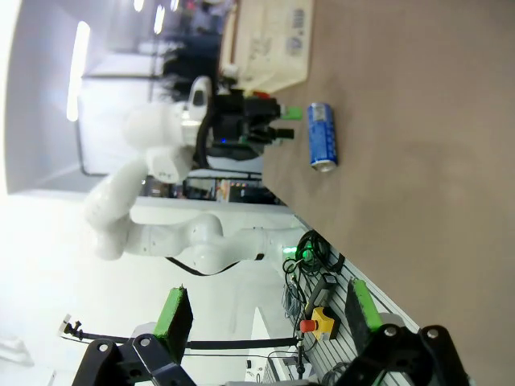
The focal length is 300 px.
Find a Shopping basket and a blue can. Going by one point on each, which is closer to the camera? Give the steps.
Shopping basket: pixel (278, 48), depth: about 68.6 cm
Blue can: pixel (322, 137), depth: about 55.7 cm
Compare the depths: 55.7 < 68.6
Answer: blue can
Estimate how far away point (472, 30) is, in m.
0.23
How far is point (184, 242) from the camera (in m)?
0.89
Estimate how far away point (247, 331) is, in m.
2.07
